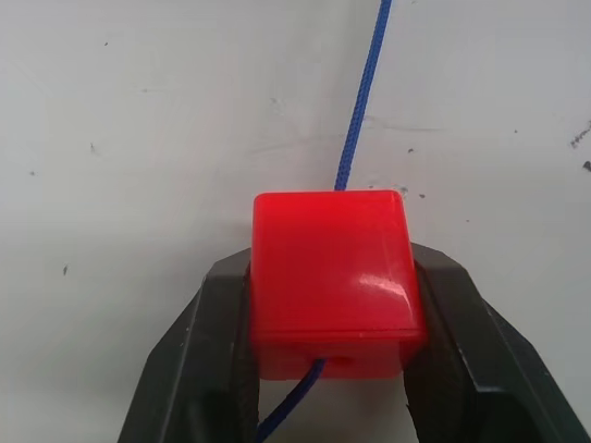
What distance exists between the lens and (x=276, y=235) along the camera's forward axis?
80 millimetres

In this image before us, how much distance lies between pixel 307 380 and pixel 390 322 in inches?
0.92

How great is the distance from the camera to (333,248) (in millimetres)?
78

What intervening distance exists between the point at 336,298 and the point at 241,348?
0.019 meters

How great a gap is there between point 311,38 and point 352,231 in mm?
73

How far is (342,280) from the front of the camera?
0.075 metres

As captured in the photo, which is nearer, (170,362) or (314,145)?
(170,362)

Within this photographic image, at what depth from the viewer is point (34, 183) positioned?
119 mm

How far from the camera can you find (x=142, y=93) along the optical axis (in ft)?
0.414

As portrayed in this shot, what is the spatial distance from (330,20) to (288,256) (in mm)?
83

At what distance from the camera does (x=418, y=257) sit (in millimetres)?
81

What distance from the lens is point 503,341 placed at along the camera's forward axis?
64 mm

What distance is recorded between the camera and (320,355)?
3.06 inches

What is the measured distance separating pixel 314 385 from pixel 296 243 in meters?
0.031

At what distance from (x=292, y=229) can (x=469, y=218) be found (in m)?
0.054

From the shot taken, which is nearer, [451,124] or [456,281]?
[456,281]

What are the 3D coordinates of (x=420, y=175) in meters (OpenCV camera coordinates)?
(0.033, -0.012, 0.113)

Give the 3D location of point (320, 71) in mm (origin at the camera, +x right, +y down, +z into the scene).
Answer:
(7, -43, 123)

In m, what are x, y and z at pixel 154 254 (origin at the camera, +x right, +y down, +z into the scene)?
(-0.037, 0.008, 0.110)

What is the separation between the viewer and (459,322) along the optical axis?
0.066m
